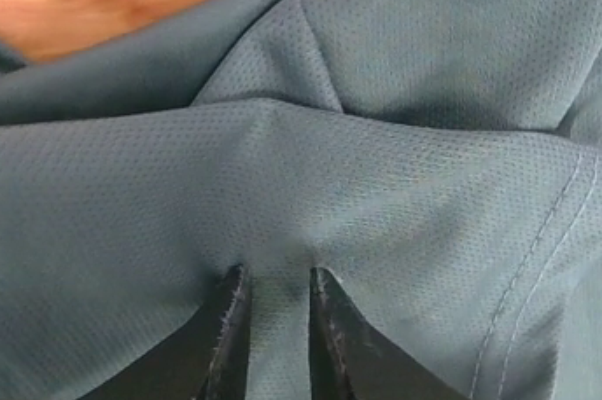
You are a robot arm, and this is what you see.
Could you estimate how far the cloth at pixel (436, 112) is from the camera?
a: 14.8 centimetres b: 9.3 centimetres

a: 14.8 centimetres

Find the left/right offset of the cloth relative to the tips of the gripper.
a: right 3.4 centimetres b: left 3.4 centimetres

a: right 3.4 centimetres

